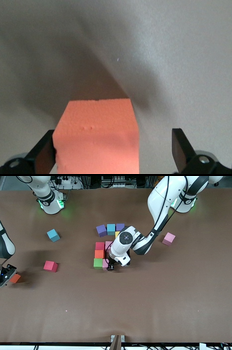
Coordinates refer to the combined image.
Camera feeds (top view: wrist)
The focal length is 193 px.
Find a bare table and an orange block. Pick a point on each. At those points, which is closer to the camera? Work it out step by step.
Bare table: pixel (192, 17), depth ≈ 17.8 cm
Orange block: pixel (97, 138), depth ≈ 12.5 cm
Depths: 12.5 < 17.8
Closer: orange block
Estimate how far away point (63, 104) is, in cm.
18.2
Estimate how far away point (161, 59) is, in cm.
18.2
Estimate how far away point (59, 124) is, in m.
0.137
